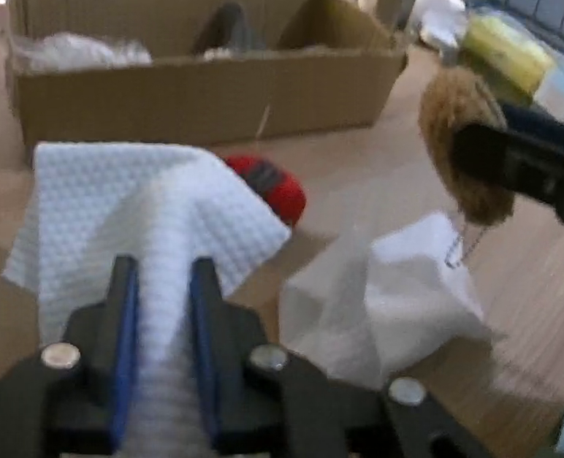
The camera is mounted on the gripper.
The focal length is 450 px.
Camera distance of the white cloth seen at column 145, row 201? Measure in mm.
126 mm
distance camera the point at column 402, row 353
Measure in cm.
18.5 cm
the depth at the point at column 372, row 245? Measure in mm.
248 mm
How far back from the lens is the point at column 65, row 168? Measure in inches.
5.5 in
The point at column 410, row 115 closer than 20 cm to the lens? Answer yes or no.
No
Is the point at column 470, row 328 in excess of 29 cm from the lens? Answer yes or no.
No
